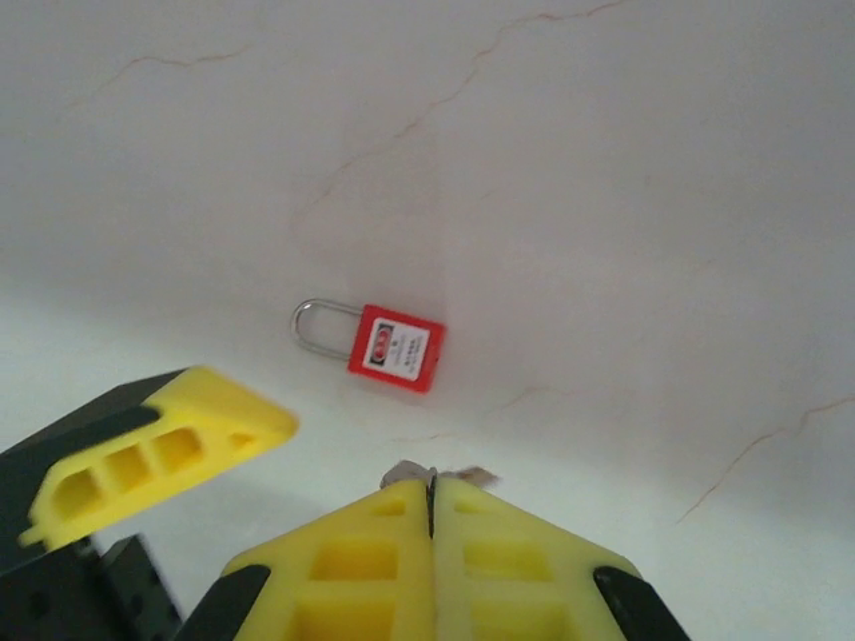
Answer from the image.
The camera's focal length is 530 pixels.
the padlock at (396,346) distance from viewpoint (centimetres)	28.0
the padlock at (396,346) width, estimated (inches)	1.5
